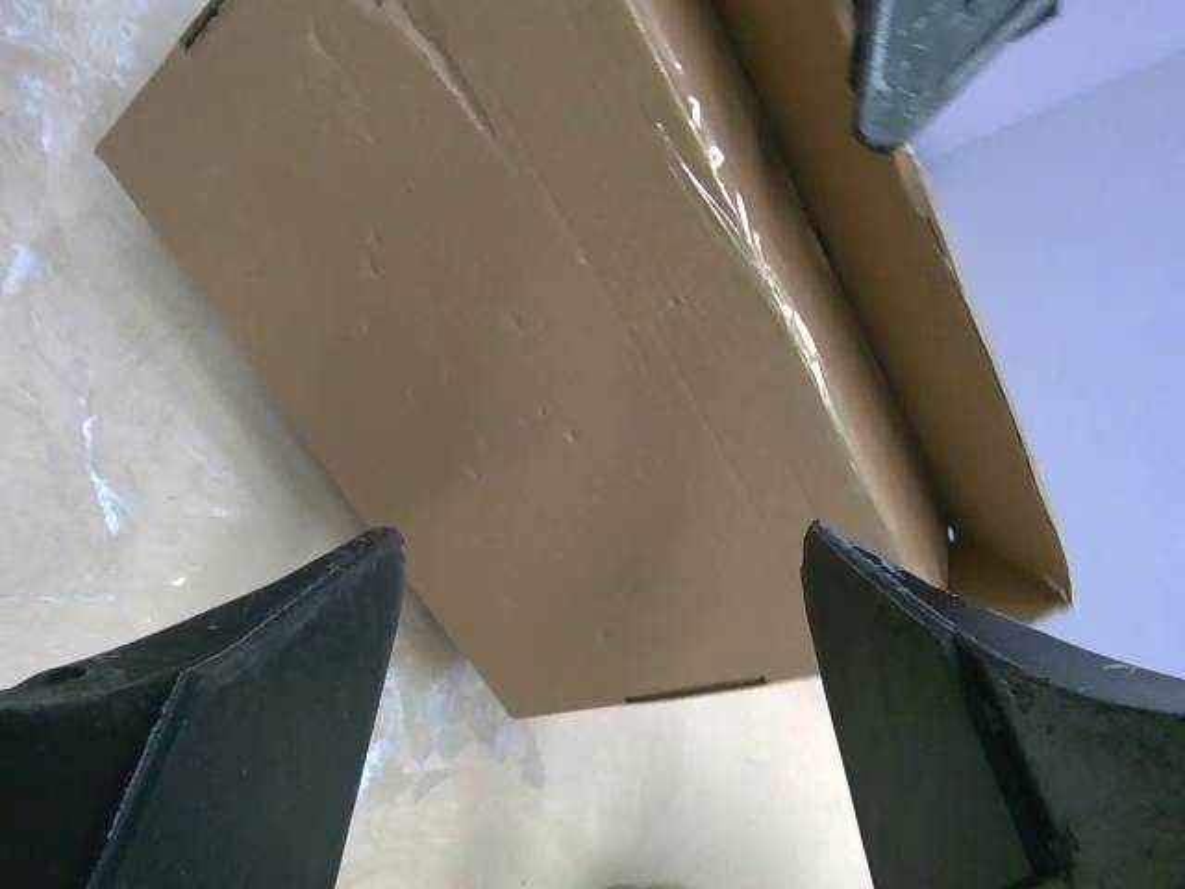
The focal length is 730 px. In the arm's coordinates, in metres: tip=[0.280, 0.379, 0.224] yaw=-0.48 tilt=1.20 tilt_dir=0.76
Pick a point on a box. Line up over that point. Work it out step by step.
Box: pixel (504, 241)
Going straight down, the gripper lands at: (285, 572)
Gap right in the picture ≈ 0.001 m
Gap up in the picture ≈ 0.084 m
Picture right, in the arm's axes = (cos(yaw), sin(yaw)) = (cos(-0.48), sin(-0.48)) = (0.887, -0.462)
Picture up, in the arm's axes = (-sin(yaw), cos(yaw)) = (0.462, 0.887)
Move = gap right × picture right + gap up × picture up = 0.001 × (0.887, -0.462) + 0.084 × (0.462, 0.887) = (0.040, 0.074) m
Goal = tip + move = (0.280, 0.379) + (0.040, 0.074) = (0.320, 0.453) m
Distance to move = √(0.040² + 0.074²) = 0.084 m
Lined up before the move (within 0.02 m)? 0.084 ≥ 0.02, so no
